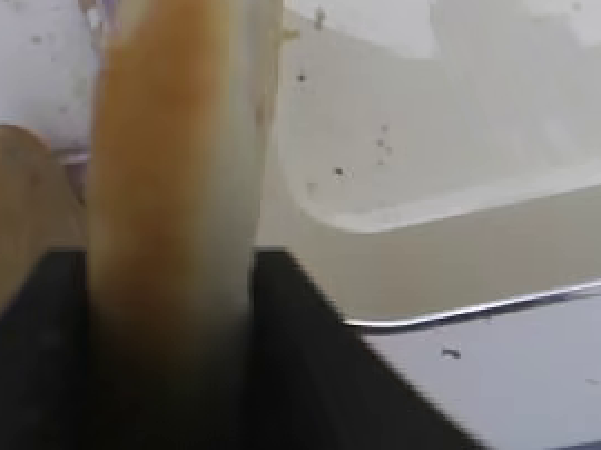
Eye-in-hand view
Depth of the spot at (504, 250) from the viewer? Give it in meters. roughly 0.242 meters
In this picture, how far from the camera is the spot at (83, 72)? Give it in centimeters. roughly 23.1 centimeters
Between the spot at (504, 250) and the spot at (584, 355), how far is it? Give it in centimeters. roughly 4.6 centimeters
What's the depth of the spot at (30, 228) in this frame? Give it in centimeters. roughly 19.5 centimeters
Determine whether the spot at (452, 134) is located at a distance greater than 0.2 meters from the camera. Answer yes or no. yes
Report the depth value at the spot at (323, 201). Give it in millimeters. roughly 247 millimeters
